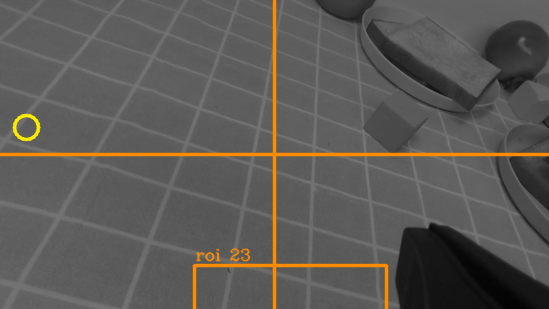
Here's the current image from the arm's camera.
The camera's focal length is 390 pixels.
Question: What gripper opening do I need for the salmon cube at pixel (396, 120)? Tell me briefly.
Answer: To fit around the salmon cube at pixel (396, 120), the fingers should spread 3.9 cm.

